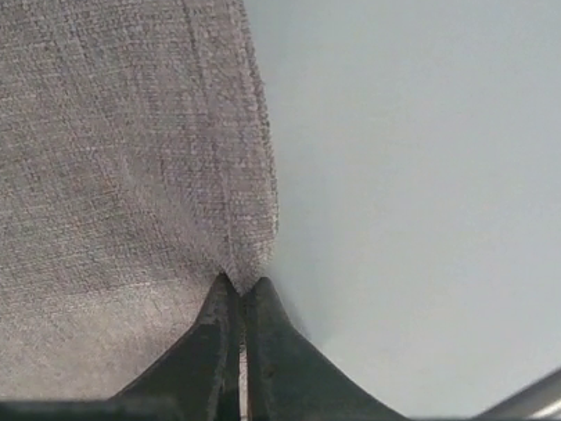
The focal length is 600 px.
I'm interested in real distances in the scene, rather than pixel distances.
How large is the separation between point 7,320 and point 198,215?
0.064 metres

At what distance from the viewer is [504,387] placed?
0.995 feet

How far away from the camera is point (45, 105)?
0.128 m

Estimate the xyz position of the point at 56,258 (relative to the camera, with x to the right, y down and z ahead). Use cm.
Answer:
(-5.8, 1.2, 15.1)

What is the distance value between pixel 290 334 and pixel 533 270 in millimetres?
170

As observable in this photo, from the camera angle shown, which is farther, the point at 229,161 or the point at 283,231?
the point at 283,231

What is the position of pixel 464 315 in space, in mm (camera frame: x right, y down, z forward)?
(75, 43, 249)

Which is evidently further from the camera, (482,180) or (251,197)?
(482,180)

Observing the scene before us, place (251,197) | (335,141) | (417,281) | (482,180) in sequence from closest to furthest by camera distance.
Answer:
(251,197), (335,141), (482,180), (417,281)

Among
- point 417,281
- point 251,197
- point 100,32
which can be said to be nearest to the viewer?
point 100,32

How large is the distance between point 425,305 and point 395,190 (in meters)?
0.067

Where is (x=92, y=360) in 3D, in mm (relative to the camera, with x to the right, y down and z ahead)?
(-56, 45, 173)

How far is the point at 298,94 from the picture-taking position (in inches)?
6.16

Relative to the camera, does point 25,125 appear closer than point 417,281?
Yes

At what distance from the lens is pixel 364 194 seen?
187 mm

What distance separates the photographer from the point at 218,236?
0.149 metres

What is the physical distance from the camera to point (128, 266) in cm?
15.6

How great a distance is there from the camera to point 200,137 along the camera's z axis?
0.443 ft

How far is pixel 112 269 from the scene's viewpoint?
15.5 centimetres

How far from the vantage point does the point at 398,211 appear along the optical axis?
196 mm

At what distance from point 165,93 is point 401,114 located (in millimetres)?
72

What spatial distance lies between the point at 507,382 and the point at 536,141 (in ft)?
0.511
